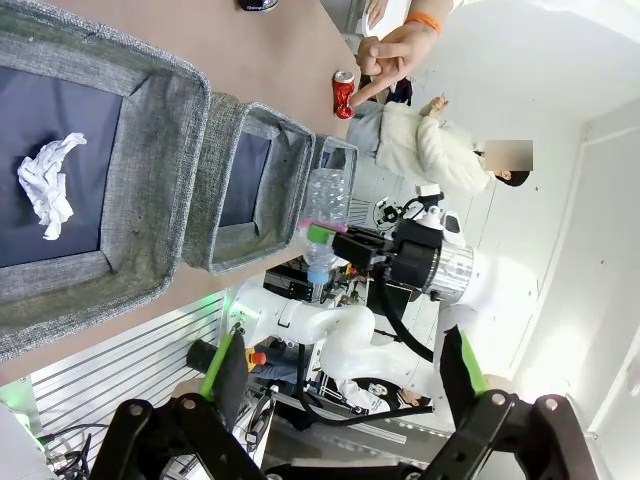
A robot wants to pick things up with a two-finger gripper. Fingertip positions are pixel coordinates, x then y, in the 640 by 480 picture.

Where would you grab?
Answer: [[17, 219], [71, 168]]

